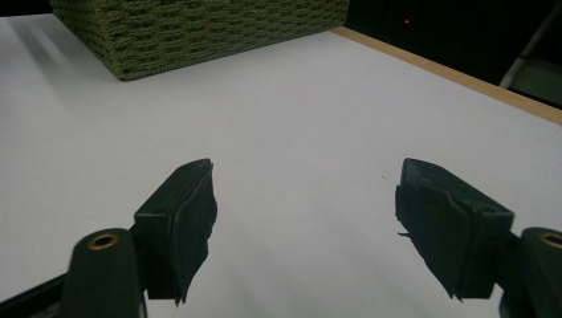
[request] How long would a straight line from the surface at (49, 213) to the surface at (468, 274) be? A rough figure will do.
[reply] 219 mm
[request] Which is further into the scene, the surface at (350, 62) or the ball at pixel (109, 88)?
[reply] no ball in this image
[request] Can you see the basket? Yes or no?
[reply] yes
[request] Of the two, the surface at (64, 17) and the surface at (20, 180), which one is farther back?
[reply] the surface at (64, 17)
